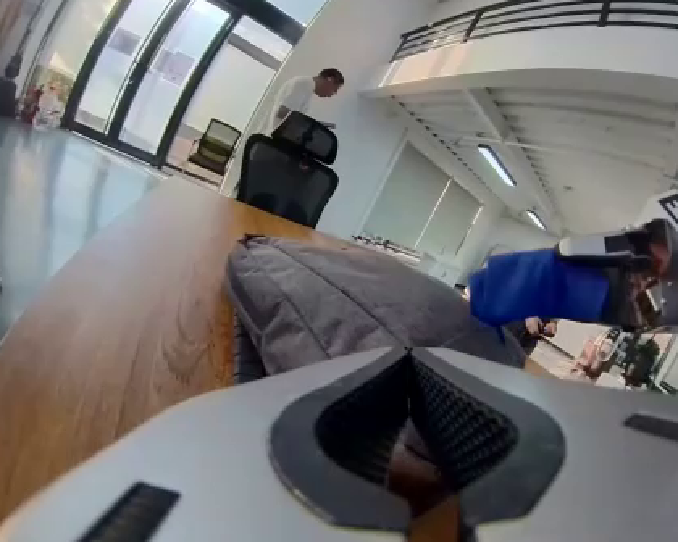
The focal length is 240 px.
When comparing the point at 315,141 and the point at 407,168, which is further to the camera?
the point at 407,168

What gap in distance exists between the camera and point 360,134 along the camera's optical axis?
3520mm

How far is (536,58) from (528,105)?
2.822 ft

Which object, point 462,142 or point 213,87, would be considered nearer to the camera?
point 213,87

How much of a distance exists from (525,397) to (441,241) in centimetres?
526.7

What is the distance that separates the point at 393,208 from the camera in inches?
174.17

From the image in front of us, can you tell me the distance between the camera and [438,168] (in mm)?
4322

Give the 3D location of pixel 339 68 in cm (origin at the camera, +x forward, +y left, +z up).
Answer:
(291.6, 15.6, 296.3)

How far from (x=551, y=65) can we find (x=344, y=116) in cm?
295.7

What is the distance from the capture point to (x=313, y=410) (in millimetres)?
75

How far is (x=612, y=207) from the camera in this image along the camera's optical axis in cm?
206.2

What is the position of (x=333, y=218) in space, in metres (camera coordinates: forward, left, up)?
(4.070, 0.111, 0.869)

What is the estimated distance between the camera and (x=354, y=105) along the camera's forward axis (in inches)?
128.30

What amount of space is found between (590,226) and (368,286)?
5.60 meters

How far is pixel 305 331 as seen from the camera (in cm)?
20.2

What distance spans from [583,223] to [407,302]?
5.56m

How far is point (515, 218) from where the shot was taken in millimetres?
4229

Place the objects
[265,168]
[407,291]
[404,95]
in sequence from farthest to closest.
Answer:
[404,95] → [265,168] → [407,291]

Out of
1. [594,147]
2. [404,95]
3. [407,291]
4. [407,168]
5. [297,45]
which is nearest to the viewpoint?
[407,291]

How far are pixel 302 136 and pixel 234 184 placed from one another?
260.1cm

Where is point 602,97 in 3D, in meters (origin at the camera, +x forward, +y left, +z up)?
(0.890, -2.062, 1.358)

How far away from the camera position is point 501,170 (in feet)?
9.33
